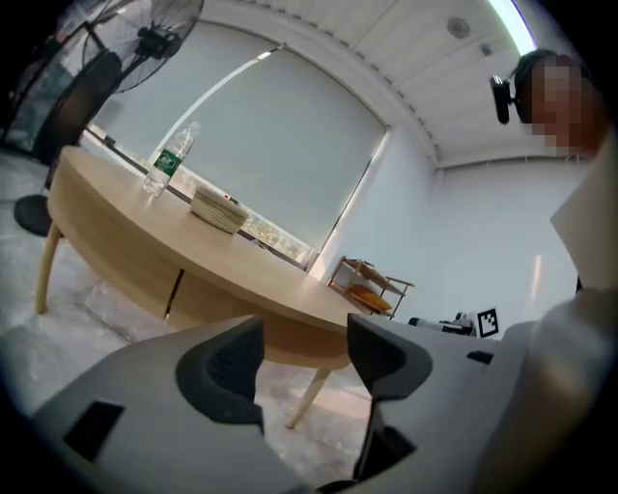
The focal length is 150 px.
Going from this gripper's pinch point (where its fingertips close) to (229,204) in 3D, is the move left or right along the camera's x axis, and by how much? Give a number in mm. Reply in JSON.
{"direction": "left", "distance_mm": 288}

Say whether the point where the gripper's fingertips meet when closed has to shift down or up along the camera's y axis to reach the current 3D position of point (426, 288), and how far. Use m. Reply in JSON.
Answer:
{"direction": "down", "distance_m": 0.448}

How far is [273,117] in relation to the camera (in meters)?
1.158

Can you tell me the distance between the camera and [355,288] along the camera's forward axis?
128.2 centimetres

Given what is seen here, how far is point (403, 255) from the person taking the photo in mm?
1728

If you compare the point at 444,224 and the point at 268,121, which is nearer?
the point at 268,121

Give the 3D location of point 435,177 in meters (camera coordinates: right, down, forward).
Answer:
(2.156, -1.181, 1.921)

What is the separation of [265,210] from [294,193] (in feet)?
1.057

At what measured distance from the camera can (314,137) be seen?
1335 mm

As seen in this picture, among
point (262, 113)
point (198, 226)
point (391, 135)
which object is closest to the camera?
point (198, 226)

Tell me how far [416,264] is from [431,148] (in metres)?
1.916

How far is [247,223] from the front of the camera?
4.388ft

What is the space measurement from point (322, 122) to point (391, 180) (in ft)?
3.402

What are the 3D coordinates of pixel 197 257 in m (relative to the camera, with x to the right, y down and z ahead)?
(-0.148, 0.015, 0.166)

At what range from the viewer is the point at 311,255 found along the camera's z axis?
5.226 feet

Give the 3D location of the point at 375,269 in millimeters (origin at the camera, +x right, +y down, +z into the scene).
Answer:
(533, 196, 1121)

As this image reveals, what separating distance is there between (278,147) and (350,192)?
89.3 cm

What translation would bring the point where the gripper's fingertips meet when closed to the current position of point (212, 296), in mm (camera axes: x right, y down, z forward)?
(-141, 17, 65)

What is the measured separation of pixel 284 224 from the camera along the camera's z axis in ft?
4.449

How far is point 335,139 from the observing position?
4.658ft

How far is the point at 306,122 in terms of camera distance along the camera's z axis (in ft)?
4.193

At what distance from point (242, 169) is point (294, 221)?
0.678 m

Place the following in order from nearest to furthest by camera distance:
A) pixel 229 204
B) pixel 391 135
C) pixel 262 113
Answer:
pixel 229 204 → pixel 262 113 → pixel 391 135

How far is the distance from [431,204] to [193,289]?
106.90 inches

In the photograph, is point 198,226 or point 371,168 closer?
point 198,226

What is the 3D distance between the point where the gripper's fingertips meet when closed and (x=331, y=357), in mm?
267

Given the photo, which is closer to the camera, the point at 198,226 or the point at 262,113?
the point at 198,226
